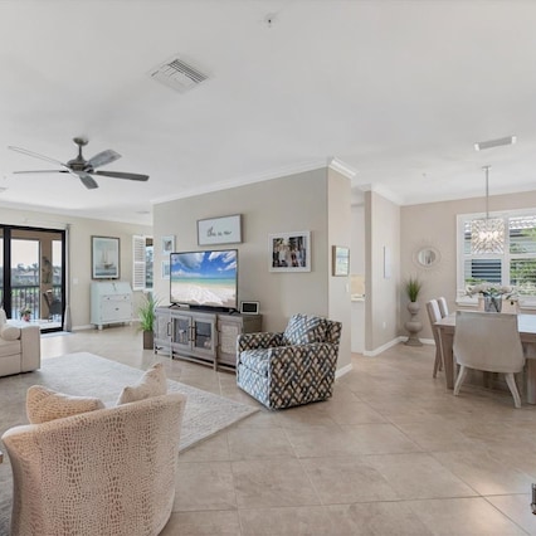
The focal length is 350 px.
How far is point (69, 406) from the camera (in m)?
1.429
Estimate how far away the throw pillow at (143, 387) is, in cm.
170.3
